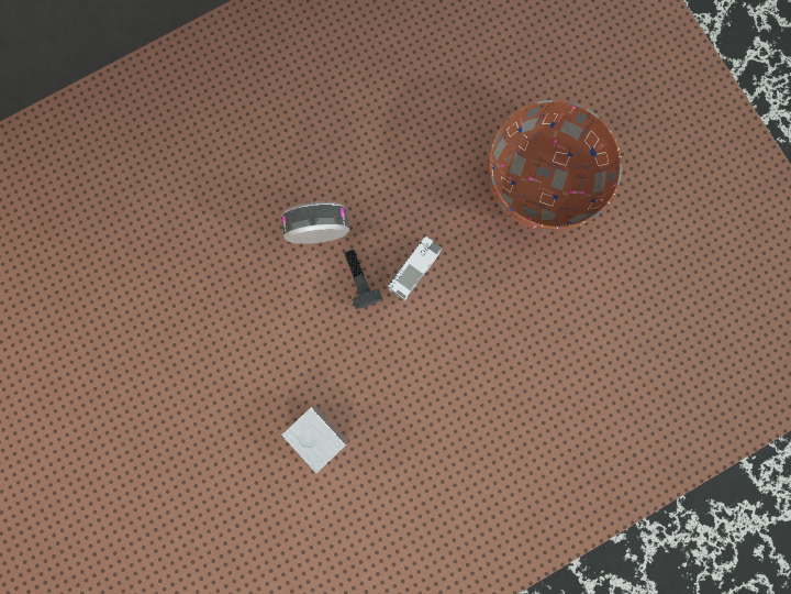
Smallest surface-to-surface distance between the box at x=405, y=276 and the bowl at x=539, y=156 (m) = 0.092
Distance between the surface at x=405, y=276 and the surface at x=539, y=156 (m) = 0.261
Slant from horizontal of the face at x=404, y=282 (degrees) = 0
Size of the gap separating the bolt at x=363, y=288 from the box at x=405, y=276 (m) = 0.013
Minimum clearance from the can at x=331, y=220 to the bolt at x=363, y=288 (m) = 0.021
